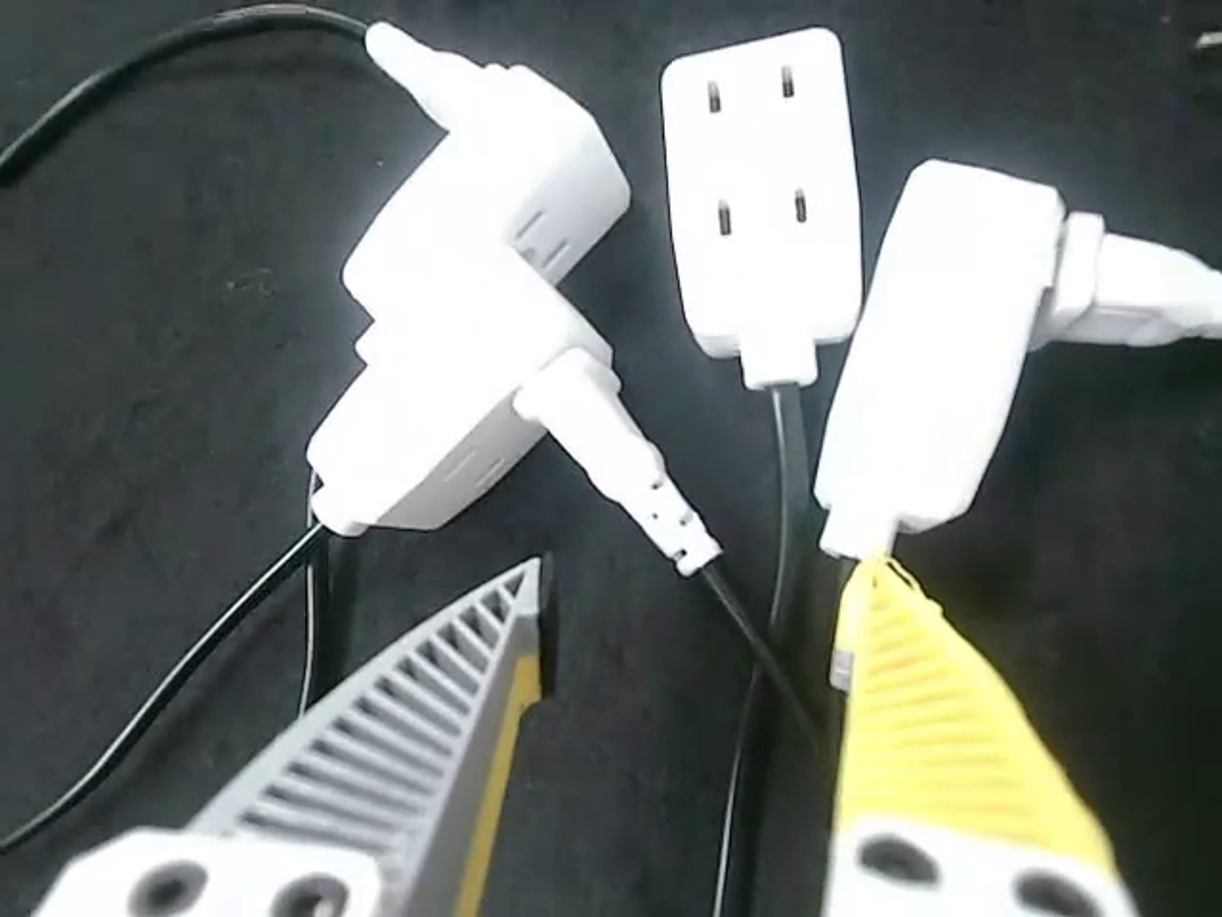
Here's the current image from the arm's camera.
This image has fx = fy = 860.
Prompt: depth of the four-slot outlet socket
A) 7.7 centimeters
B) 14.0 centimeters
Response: B

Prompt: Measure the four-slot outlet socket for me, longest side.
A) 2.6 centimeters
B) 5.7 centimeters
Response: B

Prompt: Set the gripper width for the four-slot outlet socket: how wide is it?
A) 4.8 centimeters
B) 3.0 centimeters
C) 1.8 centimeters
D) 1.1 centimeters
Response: B

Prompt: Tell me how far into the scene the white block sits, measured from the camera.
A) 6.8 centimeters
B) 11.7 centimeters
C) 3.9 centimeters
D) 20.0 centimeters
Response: B

